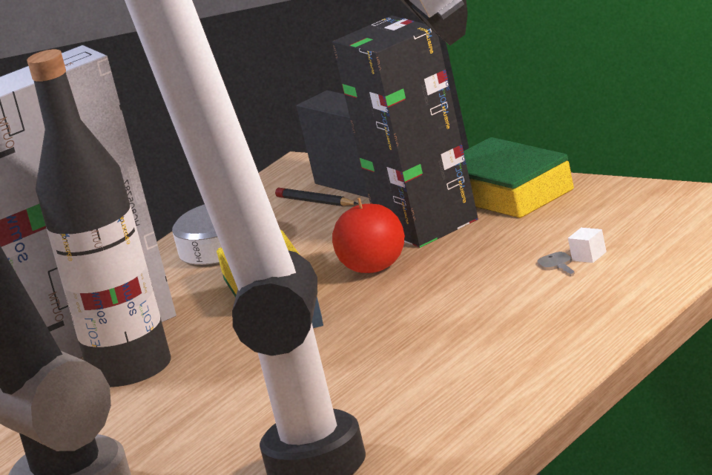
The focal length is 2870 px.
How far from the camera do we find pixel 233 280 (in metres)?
2.634

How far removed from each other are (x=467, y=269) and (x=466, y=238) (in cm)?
7.2

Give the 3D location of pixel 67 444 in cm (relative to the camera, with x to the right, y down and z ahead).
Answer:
(-23.1, 16.5, 228.8)

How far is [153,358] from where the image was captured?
2536mm

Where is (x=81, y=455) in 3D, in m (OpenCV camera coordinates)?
(-0.221, 0.176, 2.314)

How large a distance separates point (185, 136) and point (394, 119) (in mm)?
476

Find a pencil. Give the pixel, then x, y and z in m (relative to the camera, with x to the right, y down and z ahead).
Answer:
(314, 197), at (-0.041, -0.040, 2.828)

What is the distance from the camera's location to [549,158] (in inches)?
106.52

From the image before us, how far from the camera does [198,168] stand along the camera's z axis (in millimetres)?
2187

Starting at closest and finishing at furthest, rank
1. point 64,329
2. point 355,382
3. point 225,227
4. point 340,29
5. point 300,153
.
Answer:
point 225,227
point 355,382
point 64,329
point 300,153
point 340,29

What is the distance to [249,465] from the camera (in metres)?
2.336

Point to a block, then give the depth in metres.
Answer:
[587,245], 2.551 metres

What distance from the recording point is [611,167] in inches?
123.25

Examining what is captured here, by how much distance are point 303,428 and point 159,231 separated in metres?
2.568

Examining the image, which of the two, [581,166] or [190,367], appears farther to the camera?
[581,166]

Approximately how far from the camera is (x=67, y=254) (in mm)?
2492

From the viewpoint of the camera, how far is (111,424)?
8.088ft

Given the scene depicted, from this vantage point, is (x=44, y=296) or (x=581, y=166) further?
(x=581, y=166)

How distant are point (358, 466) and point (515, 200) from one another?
473mm
